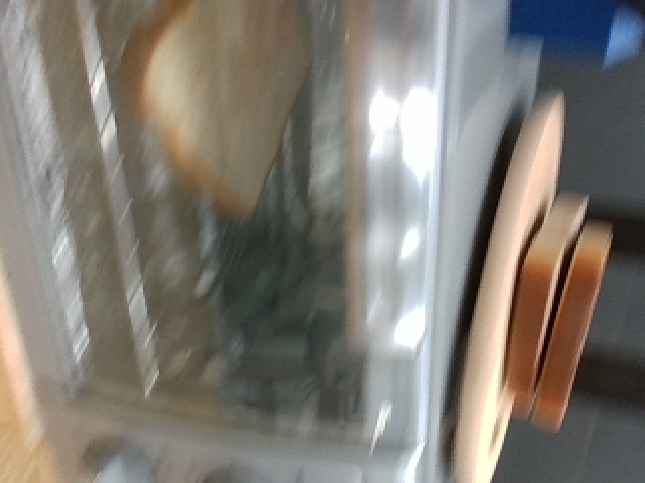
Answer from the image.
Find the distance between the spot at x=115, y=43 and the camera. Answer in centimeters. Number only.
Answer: 21.7
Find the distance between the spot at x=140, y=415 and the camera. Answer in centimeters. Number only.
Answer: 27.1
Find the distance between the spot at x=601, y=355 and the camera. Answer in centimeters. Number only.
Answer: 33.4
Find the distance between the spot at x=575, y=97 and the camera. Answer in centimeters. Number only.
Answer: 47.7
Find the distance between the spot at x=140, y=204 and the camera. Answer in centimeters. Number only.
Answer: 25.4
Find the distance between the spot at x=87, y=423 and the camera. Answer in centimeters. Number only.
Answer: 28.4
